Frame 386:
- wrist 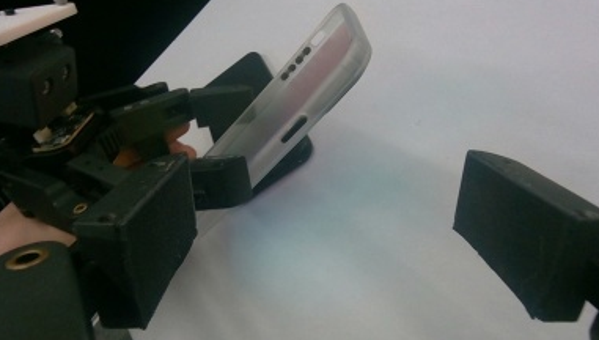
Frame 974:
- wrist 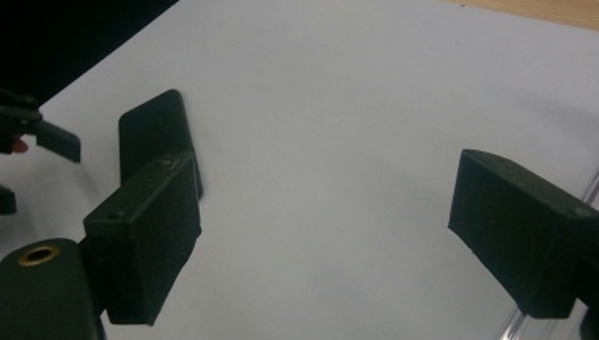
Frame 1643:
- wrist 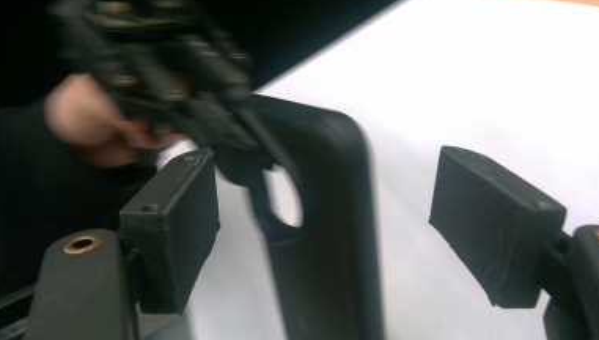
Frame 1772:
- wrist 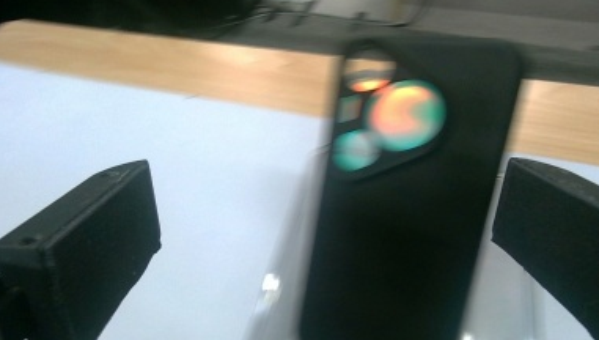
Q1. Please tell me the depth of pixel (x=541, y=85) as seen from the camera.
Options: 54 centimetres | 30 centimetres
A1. 30 centimetres

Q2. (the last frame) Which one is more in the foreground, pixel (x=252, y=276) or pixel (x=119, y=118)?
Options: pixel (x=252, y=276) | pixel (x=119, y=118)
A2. pixel (x=252, y=276)

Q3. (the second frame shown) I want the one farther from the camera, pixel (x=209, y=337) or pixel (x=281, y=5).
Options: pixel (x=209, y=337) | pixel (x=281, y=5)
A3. pixel (x=281, y=5)

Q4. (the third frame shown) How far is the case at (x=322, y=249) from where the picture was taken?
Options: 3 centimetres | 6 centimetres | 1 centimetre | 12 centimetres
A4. 12 centimetres

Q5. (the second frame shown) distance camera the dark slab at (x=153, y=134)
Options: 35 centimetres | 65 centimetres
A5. 35 centimetres

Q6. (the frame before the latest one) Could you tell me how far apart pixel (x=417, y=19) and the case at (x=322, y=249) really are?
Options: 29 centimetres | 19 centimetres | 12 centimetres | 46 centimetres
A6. 46 centimetres

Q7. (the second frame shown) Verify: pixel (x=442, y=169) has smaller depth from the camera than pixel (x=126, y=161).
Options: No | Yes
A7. Yes

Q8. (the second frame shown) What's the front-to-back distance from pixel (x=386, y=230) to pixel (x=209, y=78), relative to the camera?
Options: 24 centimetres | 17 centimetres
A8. 17 centimetres

